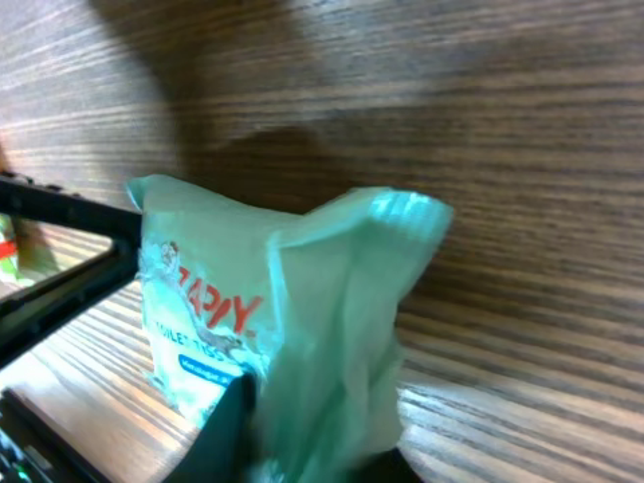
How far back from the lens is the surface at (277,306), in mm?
Somewhere near 81 mm.

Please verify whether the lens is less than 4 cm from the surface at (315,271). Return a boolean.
False

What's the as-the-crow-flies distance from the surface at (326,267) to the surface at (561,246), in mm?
Around 42 mm, point to point.

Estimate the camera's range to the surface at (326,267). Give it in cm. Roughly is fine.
Depth: 8 cm.

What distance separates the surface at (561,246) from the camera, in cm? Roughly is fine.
Close to 8 cm.

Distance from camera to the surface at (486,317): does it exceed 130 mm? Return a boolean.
False

